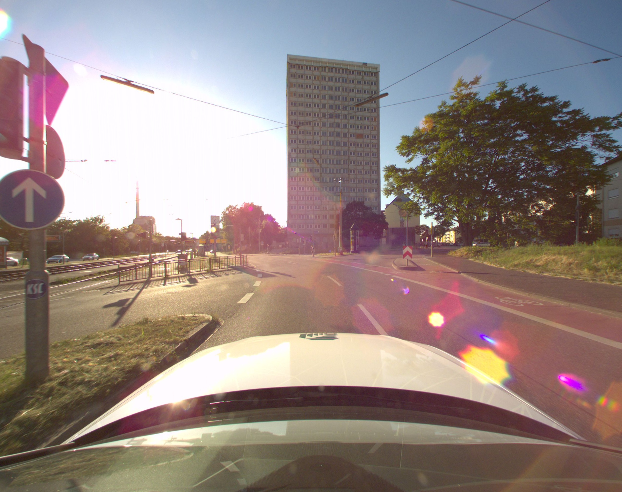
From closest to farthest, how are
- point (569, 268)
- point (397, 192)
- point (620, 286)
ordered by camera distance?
1. point (620, 286)
2. point (569, 268)
3. point (397, 192)

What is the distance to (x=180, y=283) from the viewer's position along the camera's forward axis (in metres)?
10.9

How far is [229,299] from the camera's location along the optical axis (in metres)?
7.01

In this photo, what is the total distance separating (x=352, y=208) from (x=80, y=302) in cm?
5470

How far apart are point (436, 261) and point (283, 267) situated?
11.1m

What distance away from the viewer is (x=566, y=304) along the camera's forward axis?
5369 mm

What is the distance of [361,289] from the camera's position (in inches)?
312

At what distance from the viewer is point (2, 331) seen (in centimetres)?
478

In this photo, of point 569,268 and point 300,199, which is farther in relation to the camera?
point 300,199

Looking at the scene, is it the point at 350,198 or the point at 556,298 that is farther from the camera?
the point at 350,198

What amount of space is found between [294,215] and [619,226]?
59.9 metres

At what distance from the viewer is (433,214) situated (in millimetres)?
34172

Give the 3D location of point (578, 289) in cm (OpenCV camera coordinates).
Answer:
(721, 122, 638)

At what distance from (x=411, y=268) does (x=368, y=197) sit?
6058cm

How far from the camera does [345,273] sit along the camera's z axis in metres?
12.6

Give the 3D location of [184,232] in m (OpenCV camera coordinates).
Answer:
(-10.71, -0.95, 19.09)

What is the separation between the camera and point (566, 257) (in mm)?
9604

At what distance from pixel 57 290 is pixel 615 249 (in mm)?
22624

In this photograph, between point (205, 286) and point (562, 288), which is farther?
point (205, 286)

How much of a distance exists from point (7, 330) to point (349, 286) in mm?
8662

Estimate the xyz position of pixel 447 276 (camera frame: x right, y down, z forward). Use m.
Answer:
(5.65, 1.37, 9.97)

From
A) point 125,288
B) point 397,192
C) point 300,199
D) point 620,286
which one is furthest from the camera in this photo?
point 300,199

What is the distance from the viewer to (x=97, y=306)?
22.5 feet
